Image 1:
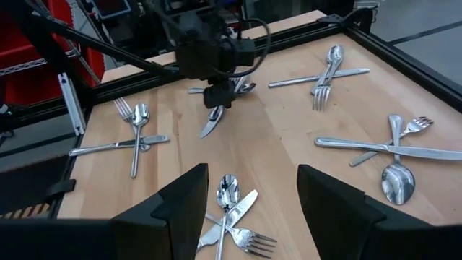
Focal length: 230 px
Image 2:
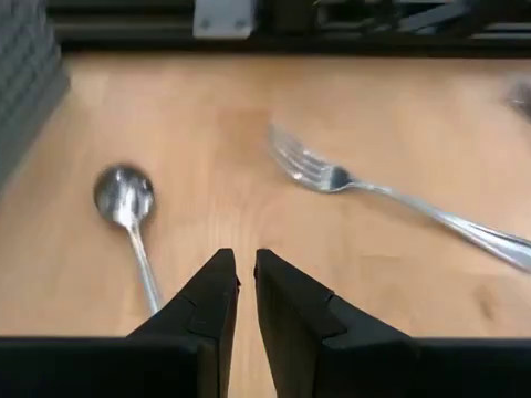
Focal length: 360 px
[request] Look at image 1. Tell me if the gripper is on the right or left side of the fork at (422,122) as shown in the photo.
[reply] Left.
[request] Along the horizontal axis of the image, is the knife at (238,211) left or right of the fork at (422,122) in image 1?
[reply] Left.
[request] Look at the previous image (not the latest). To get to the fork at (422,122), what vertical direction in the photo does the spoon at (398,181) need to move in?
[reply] Up.
